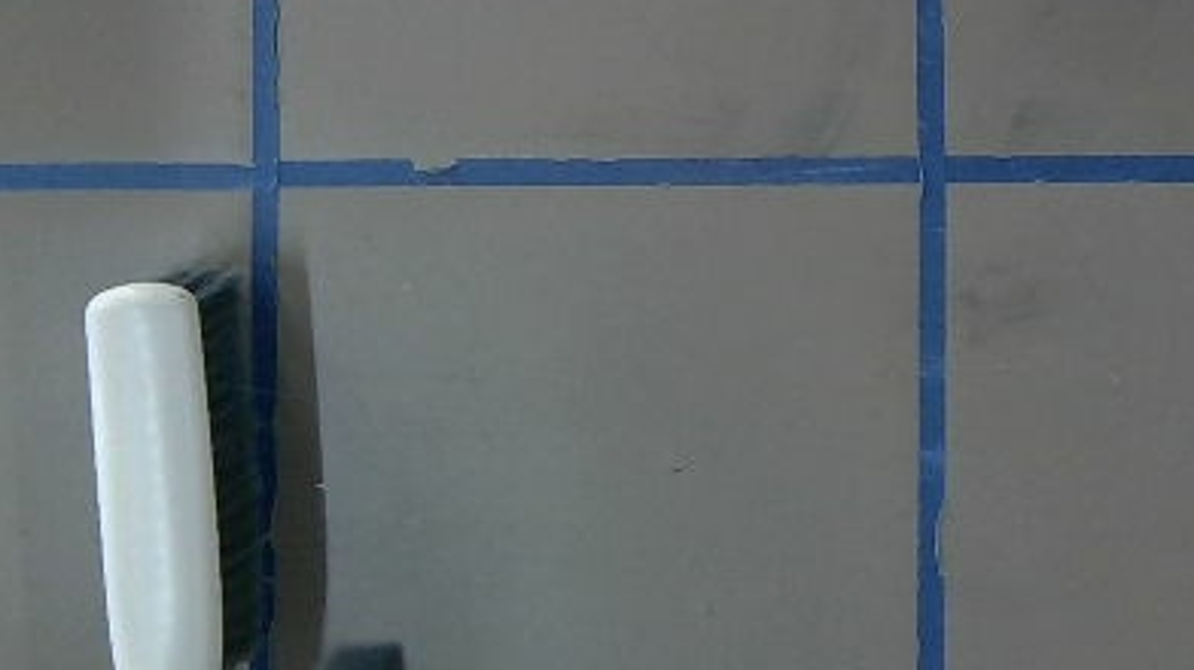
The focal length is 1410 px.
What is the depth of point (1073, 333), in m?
0.51
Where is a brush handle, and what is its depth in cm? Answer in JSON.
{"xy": [147, 354], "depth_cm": 46.1}
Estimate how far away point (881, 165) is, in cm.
51.0
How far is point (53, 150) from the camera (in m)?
0.52
